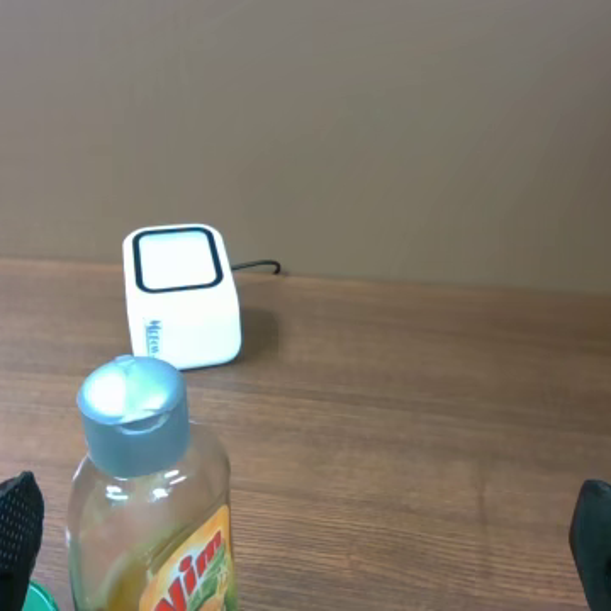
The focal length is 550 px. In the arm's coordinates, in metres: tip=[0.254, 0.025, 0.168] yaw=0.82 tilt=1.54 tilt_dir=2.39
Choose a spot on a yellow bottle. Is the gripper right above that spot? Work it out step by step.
Yellow bottle: pixel (148, 511)
Spot straight below the gripper: below the picture
Gap right in the picture ≈ -0.046 m
Gap up in the picture ≈ 0.048 m
Picture right, in the arm's axes = (cos(yaw), sin(yaw)) = (cos(0.82), sin(0.82)) = (0.682, 0.731)
Picture up, in the arm's axes = (-sin(yaw), cos(yaw)) = (-0.731, 0.682)
Move = gap right * picture right + gap up * picture up = -0.046 * (0.682, 0.731) + 0.048 * (-0.731, 0.682) = (-0.066, -0.001) m
New position = tip + move = (0.254, 0.025) + (-0.066, -0.001) = (0.188, 0.024) m
Distance to move = sqrt((-0.066)^2 + (-0.001)^2) = 0.066 m
Lined up (within 0.02 m)? 0.066 >= 0.02, so no
